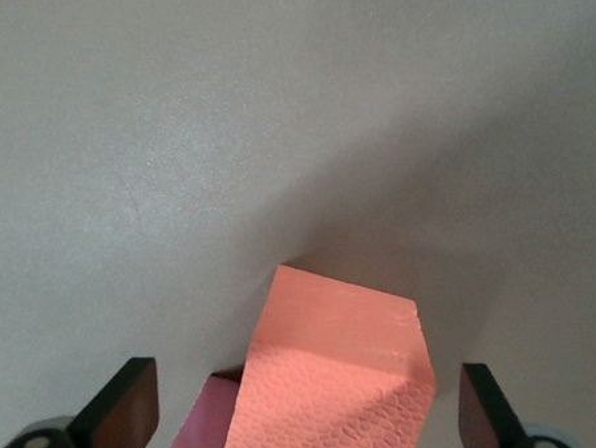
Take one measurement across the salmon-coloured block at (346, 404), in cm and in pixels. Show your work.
Real size ≈ 5.8 cm
Edges: (243, 376), (421, 424)
Size in pixels = √((421 - 243)² + (424 - 376)²) = 184 px
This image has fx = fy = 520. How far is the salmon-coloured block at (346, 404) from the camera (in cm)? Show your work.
Depth = focal length × real size / size in pixels = 520 × 5.8 / 184 = 16.4 cm
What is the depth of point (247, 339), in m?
0.226
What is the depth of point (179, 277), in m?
0.221
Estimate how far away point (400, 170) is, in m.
0.207
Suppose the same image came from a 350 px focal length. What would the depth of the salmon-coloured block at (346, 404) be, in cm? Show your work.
Depth = focal length × real size / size in pixels = 350 × 5.8 / 184 = 11.0 cm
